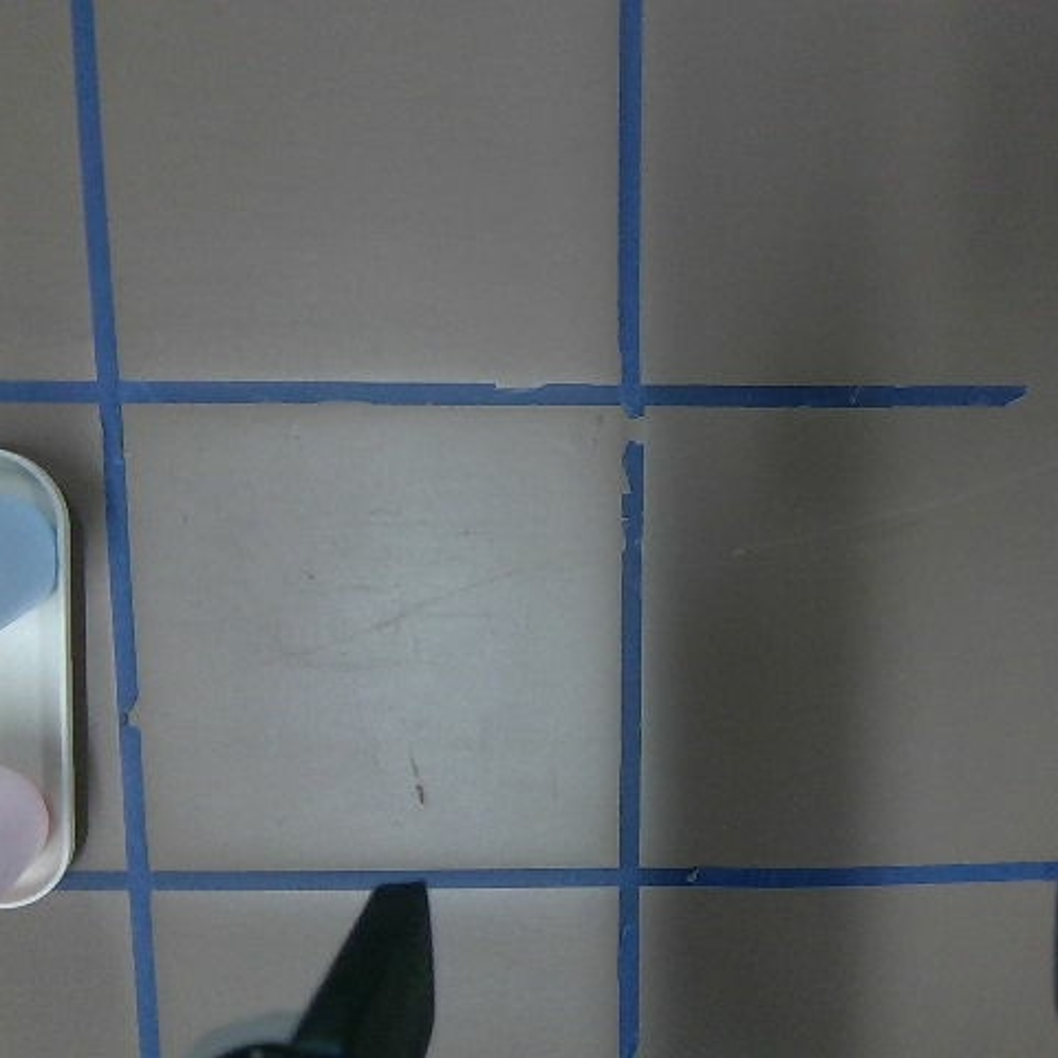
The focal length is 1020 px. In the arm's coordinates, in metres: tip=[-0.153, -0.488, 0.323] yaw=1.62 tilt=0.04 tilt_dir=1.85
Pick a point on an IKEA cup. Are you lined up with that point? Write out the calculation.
IKEA cup: pixel (3, 560)
Spot straight below the gripper: (662, 582)
Error right in the image ~ -0.271 m
Error up in the image ~ 0.027 m
Image right, in the arm's axes = (cos(yaw), sin(yaw)) = (cos(1.62), sin(1.62)) = (-0.049, 0.999)
Image up, in the arm's axes = (-sin(yaw), cos(yaw)) = (-0.999, -0.049)
Move = error right * image right + error up * image up = -0.271 * (-0.049, 0.999) + 0.027 * (-0.999, -0.049) = (-0.014, -0.272) m
Target = tip + move = (-0.153, -0.488) + (-0.014, -0.272) = (-0.167, -0.760) m
Length of the move = sqrt((-0.014)**2 + (-0.272)**2) = 0.272 m
Lined up (within 0.02 m)? 0.272 >= 0.02, so no
